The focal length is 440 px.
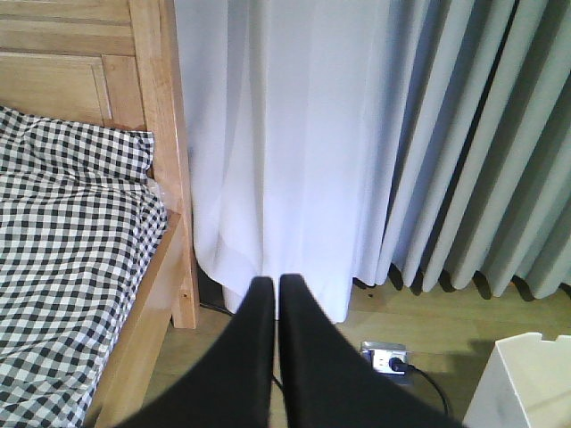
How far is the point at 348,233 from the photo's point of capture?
1072 mm

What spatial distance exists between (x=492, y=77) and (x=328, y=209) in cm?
46.6

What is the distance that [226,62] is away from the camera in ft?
3.084

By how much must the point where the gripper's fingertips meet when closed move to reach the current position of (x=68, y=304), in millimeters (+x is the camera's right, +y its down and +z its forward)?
(-292, 124, 504)

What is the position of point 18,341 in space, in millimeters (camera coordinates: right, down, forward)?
(-326, 186, 563)

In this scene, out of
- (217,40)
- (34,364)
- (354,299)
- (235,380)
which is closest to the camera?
(235,380)

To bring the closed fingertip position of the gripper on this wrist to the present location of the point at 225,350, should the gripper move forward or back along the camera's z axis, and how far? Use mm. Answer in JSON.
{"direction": "back", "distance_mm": 40}

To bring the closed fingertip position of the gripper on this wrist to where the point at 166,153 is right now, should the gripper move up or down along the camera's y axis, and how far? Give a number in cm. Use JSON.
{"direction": "up", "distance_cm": 11.5}

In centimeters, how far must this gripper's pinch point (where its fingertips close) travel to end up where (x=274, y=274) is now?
98.5

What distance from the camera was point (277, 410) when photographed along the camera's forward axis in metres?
1.053

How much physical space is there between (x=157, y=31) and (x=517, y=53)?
29.06 inches

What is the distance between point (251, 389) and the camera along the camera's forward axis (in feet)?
0.222

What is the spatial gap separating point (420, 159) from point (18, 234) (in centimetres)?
87.6

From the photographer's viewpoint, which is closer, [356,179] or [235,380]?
[235,380]

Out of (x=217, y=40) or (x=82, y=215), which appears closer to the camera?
(x=82, y=215)

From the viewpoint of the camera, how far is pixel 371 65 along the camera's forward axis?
0.885m

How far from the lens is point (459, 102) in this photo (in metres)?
1.039

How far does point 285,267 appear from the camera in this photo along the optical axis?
3.613 ft

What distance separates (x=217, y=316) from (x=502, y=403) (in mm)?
813

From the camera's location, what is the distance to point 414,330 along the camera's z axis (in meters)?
1.270

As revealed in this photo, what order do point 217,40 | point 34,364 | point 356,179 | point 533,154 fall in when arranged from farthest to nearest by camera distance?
point 533,154 → point 356,179 → point 217,40 → point 34,364

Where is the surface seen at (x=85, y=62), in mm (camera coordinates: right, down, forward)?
(-355, -246, 827)

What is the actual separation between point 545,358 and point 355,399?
0.793 meters

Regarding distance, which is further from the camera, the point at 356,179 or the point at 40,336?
the point at 356,179

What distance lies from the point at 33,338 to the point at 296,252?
0.642 m

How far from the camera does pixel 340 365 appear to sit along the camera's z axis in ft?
0.248

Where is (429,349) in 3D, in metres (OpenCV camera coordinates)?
(0.420, 0.425, 1.219)
